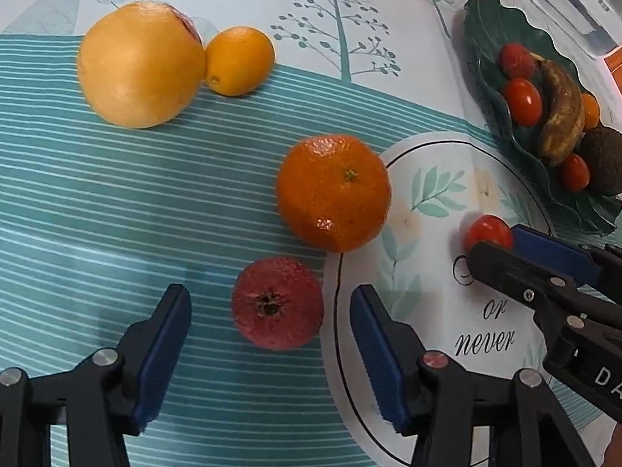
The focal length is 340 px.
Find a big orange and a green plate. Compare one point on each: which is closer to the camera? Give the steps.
Big orange: pixel (334, 189), depth: about 11.6 cm
Green plate: pixel (491, 26), depth: about 22.9 cm
Comparison: 11.6 < 22.9
Answer: big orange
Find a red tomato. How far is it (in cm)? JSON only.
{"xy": [522, 96], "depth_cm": 18.2}
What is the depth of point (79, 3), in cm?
16.2
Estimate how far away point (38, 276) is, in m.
0.12
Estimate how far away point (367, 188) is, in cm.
11.9
